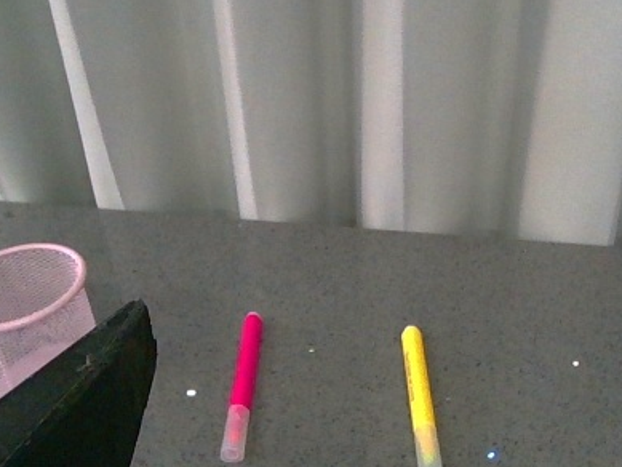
Point (616, 144) is at a depth of 22 inches.
Point (35, 335) lies at roughly 16 inches from the camera.
Looking through the camera, point (213, 24) is about 24 inches away.
Point (259, 96) is farther from the camera than point (227, 431) by 6 inches.
The segment joining point (227, 431) and point (213, 24) has a length of 14 inches.
